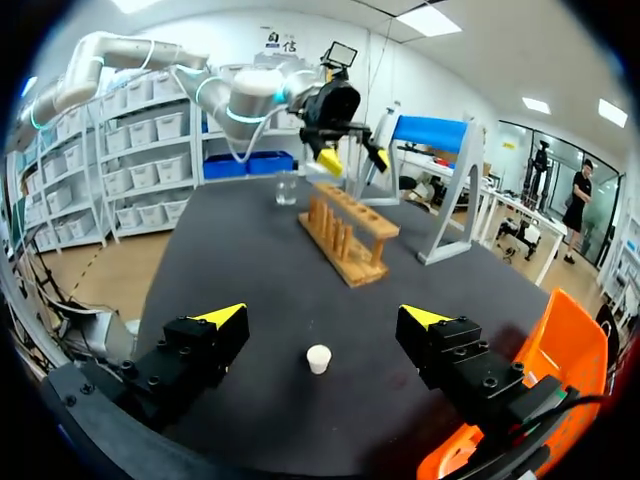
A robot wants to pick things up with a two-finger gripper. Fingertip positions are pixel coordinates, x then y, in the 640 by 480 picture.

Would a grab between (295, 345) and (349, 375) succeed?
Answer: Yes

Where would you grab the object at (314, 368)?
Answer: [[296, 362], [339, 365]]

